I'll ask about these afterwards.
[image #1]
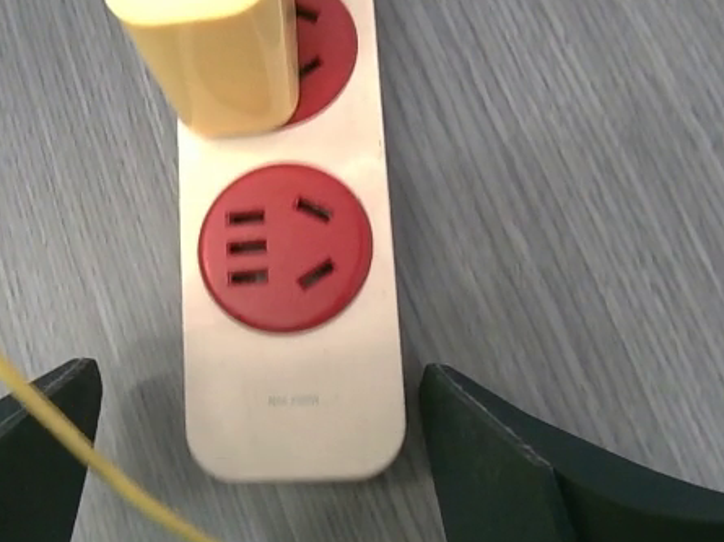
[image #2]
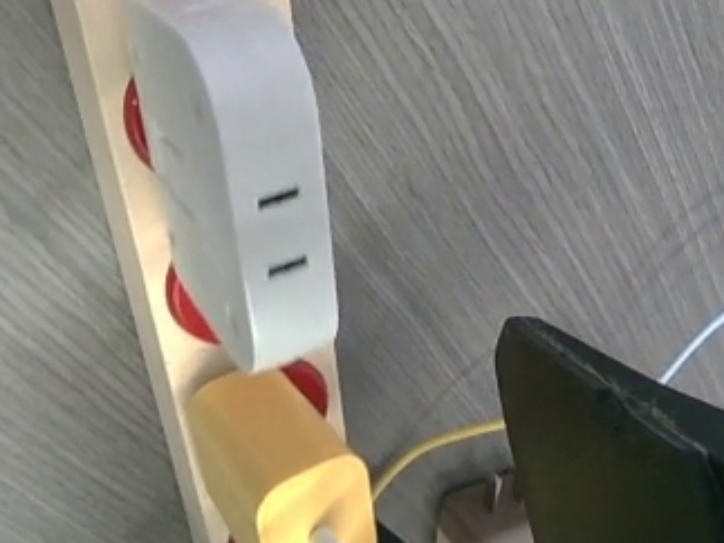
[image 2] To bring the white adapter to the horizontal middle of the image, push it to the right.
